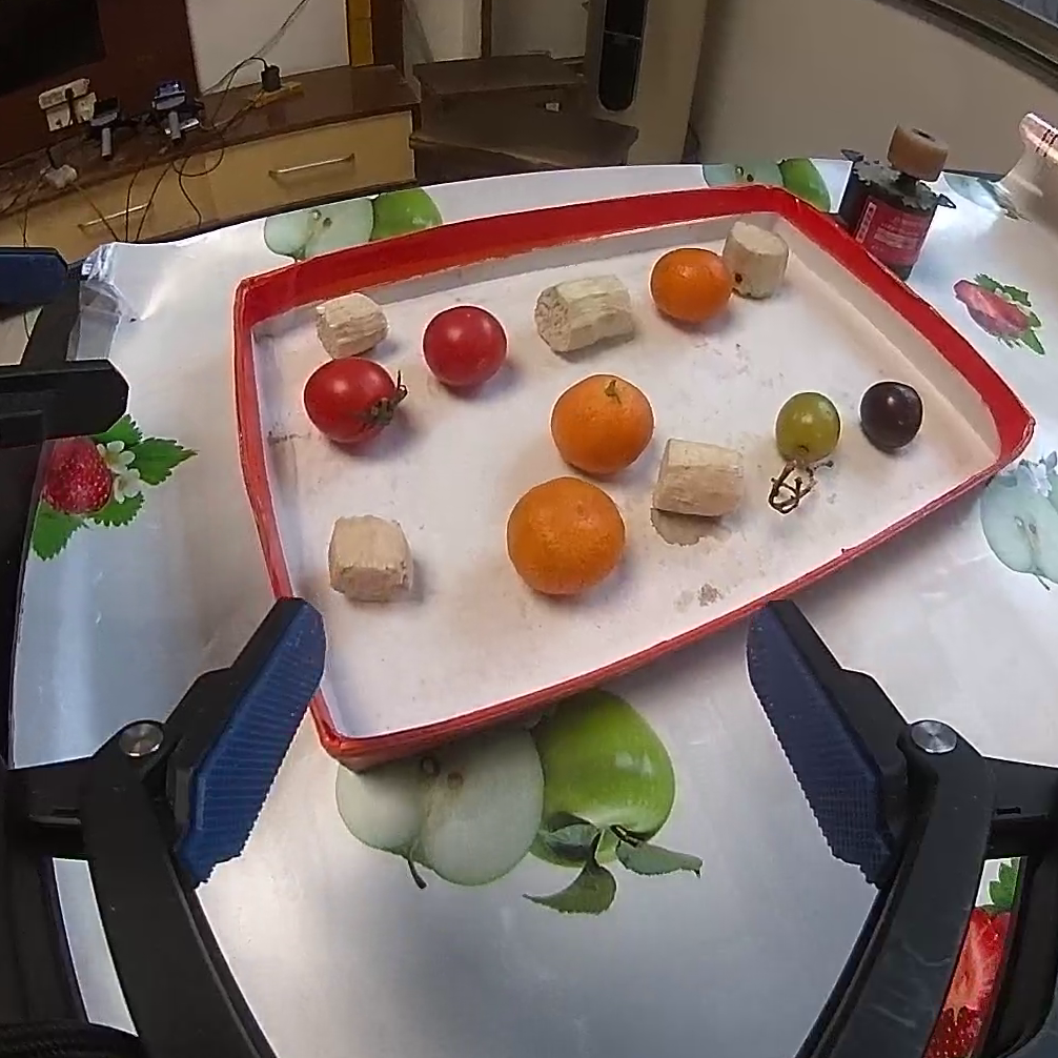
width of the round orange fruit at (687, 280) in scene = 0.04 m.
